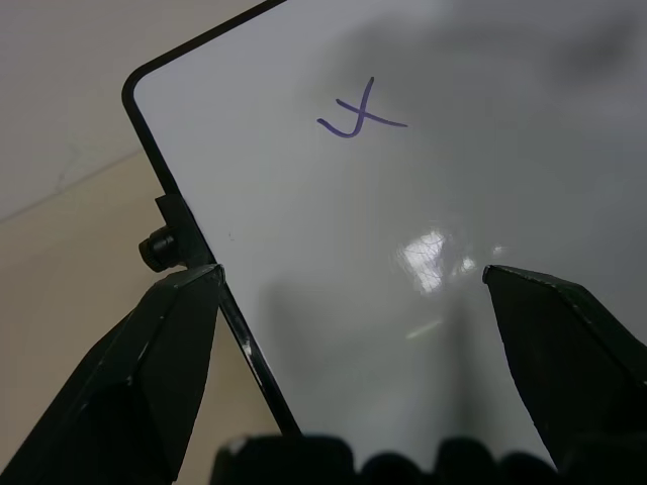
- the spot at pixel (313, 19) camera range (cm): 16
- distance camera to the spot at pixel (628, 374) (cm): 6
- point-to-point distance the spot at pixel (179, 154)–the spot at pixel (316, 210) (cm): 6
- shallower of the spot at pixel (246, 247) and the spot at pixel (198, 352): spot at pixel (198, 352)
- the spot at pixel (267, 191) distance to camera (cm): 14
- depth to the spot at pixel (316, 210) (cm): 14
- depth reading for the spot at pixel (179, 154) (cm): 15
